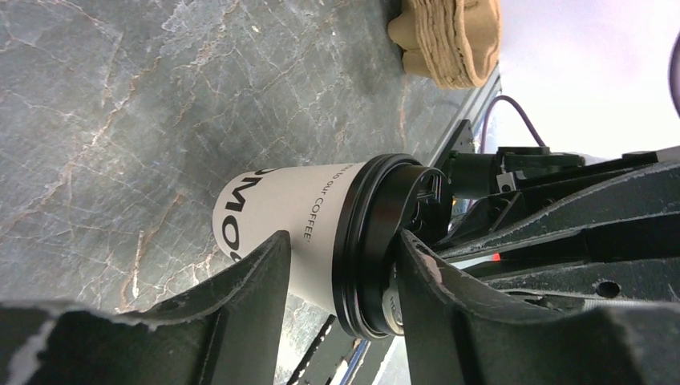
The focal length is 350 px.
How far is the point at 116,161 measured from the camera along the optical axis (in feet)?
0.54

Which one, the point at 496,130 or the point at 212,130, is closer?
the point at 212,130

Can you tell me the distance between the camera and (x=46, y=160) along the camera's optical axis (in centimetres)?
14.5

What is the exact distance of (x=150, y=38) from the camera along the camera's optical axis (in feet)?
0.56

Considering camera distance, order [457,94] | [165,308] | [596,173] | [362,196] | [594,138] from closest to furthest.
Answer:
[165,308] → [362,196] → [596,173] → [457,94] → [594,138]

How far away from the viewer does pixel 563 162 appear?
0.37m

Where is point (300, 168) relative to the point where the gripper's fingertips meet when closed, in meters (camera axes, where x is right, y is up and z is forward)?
(-0.023, 0.032, 0.039)

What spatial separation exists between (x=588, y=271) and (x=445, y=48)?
0.726 feet

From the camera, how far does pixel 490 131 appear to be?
63.0cm

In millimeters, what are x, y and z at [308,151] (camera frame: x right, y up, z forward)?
(-29, 33, 269)

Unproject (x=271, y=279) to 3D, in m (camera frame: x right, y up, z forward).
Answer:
(-0.023, -0.026, 0.105)

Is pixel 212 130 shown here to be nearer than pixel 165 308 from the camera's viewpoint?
No

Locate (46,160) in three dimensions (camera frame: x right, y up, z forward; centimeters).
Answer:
(-12.6, 1.4, 14.4)

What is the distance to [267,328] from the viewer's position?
0.325 feet

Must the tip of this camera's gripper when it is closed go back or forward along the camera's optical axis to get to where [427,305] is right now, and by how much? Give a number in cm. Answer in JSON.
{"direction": "back", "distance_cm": 6.3}

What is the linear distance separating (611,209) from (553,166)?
24.7cm

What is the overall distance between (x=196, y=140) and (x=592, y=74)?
0.66m

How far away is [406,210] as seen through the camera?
0.14 metres

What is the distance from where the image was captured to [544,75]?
623mm

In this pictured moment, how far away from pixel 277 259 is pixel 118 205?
103mm

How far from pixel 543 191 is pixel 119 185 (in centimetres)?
22.0

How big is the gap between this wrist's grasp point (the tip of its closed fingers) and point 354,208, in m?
0.02

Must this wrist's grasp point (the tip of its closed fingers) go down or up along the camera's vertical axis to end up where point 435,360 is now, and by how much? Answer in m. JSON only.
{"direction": "down", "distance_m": 0.020}

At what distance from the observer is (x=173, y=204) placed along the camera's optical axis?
0.621ft

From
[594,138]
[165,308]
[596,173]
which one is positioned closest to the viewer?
[165,308]

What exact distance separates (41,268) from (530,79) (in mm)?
726

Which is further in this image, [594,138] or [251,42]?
[594,138]
